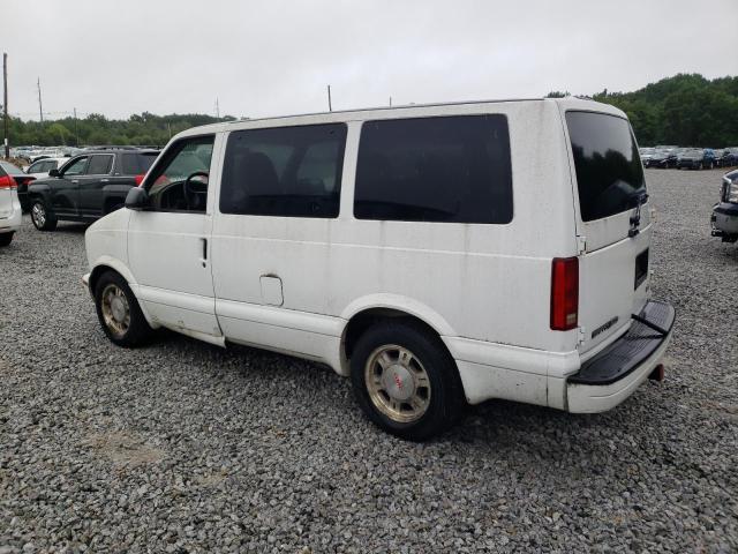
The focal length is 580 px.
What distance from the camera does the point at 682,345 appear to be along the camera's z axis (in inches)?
205

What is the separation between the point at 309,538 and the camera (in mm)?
2768

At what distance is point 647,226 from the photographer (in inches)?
156

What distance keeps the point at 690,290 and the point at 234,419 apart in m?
5.84

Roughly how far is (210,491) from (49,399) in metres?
1.94

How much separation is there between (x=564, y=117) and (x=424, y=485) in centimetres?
209

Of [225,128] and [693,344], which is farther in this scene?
[693,344]

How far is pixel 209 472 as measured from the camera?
10.9 feet

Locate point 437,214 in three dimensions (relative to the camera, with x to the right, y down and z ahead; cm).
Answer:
(38, -35, 320)

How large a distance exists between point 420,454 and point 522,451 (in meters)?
0.62

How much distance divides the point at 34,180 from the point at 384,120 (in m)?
14.2

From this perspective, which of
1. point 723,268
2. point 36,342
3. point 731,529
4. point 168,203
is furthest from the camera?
point 723,268

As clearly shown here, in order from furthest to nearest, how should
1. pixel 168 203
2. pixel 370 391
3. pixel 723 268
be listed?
pixel 723 268 > pixel 168 203 > pixel 370 391

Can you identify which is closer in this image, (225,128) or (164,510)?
(164,510)

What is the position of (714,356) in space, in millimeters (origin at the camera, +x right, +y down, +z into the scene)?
(2960, 677, 4934)

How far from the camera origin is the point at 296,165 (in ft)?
12.5

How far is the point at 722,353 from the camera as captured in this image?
4.98 meters

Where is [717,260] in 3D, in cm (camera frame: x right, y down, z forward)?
(542, -26, 894)

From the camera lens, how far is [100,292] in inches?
210

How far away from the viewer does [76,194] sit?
12281mm

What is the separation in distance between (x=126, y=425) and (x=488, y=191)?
2.84 metres

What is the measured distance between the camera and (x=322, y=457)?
3.46 m
